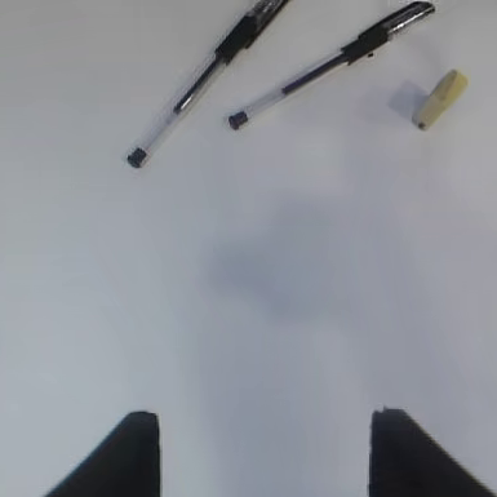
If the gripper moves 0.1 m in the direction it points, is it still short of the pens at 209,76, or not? yes
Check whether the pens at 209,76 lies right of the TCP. no
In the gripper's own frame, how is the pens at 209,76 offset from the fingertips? left by 0.031 m, up by 0.055 m and forward by 0.286 m
